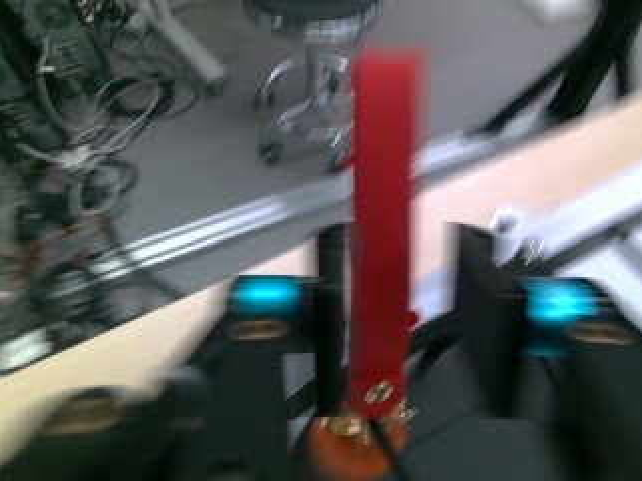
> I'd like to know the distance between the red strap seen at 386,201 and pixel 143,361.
0.33m.
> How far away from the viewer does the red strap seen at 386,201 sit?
0.08m.
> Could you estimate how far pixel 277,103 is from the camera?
1.41m.
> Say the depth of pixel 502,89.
1.52m.
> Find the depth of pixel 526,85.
1.54m.
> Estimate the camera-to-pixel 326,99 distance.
1.24m.
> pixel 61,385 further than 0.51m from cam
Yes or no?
No.
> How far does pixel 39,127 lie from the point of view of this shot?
1.24m.
